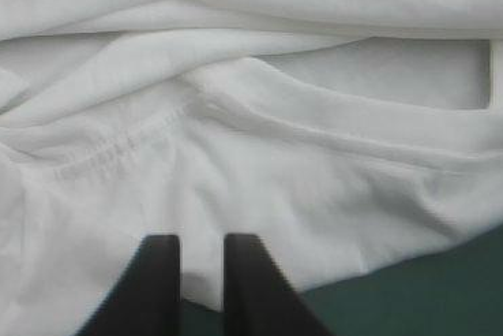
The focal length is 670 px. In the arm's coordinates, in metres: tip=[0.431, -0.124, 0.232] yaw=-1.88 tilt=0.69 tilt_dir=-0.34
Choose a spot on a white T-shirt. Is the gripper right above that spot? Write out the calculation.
White T-shirt: at (247, 17)
Where the gripper would land: (200, 310)
Error right in the image ≈ 0.023 m
Error up in the image ≈ 0.119 m
Image right, in the arm's axes = (cos(yaw), sin(yaw)) = (cos(-1.88), sin(-1.88)) = (-0.304, -0.953)
Image up, in the arm's axes = (-sin(yaw), cos(yaw)) = (0.953, -0.304)
Move = error right × image right + error up × image up = 0.023 × (-0.304, -0.953) + 0.119 × (0.953, -0.304) = (0.106, -0.058) m
Target = tip + move = (0.431, -0.124) + (0.106, -0.058) = (0.537, -0.182) m
Distance to move = √(0.106² + (-0.058)²) = 0.121 m
Lined up (within 0.02 m)? 0.121 ≥ 0.02, so no
